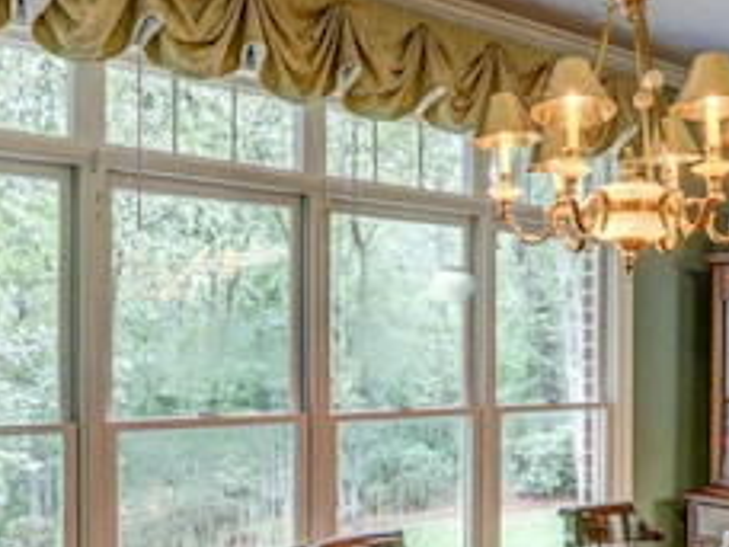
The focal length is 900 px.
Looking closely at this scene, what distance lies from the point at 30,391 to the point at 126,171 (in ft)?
2.37

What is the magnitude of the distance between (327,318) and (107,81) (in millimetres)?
1014

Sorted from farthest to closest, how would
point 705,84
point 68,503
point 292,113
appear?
point 292,113 > point 68,503 > point 705,84

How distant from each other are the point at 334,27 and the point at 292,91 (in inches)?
10.9

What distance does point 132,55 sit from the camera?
9.73 ft

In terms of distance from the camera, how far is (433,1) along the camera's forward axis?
3.42 m

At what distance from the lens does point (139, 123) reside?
2946 millimetres

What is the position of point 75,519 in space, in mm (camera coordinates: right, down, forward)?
(-857, 752, 2738)

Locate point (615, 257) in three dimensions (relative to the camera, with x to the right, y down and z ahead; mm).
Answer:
(1120, -59, 3903)

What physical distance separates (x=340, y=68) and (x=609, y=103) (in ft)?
4.73

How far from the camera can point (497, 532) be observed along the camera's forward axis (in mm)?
3550

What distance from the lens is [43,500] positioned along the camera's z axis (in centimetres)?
272

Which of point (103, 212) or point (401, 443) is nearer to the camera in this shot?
point (103, 212)

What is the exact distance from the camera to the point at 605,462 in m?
3.81

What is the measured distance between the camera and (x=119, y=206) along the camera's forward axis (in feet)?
9.47

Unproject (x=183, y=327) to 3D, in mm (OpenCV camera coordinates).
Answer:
(-567, 190, 2966)

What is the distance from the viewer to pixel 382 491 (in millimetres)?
3316

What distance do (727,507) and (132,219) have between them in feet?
8.61

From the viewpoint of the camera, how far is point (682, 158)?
1.94 metres

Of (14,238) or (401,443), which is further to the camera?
(401,443)

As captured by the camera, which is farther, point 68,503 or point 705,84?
point 68,503

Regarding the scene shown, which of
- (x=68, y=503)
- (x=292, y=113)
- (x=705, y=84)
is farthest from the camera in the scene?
(x=292, y=113)

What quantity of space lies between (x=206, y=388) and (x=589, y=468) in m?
1.80
